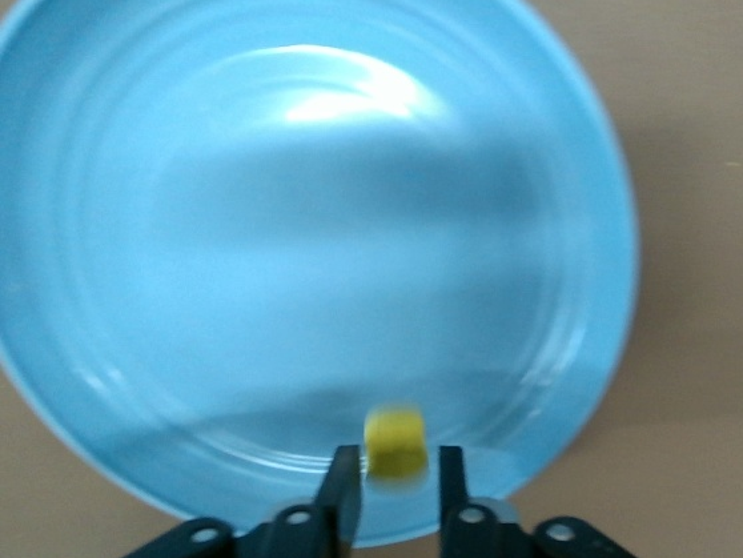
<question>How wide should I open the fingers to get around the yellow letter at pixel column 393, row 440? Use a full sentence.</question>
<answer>Side to side, the width of the yellow letter at pixel column 393, row 440 is about 1.7 cm.</answer>
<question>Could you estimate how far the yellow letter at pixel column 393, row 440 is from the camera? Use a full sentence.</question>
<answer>The depth of the yellow letter at pixel column 393, row 440 is 14.9 cm.</answer>
